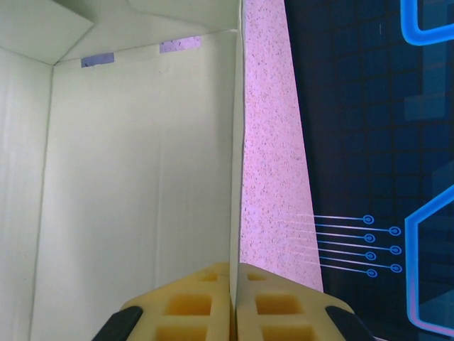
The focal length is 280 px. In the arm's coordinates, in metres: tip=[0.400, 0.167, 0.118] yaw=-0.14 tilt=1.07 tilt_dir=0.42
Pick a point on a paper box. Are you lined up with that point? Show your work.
Paper box: at (135, 185)
Going straight down, the gripper lands at: (99, 247)
Offset right in the image ≈ 0.010 m
Offset up in the image ≈ 0.031 m
Image right, in the arm's axes = (cos(yaw), sin(yaw)) = (cos(-0.14), sin(-0.14)) = (0.990, -0.140)
Image up, in the arm's axes = (-sin(yaw), cos(yaw)) = (0.140, 0.990)
Move = offset right × image right + offset up × image up = 0.010 × (0.990, -0.140) + 0.031 × (0.140, 0.990) = (0.014, 0.029) m
Target = tip + move = (0.400, 0.167) + (0.014, 0.029) = (0.414, 0.196) m
Distance to move = √(0.014² + 0.029²) = 0.032 m
Lined up (within 0.02 m)? 0.032 ≥ 0.02, so no
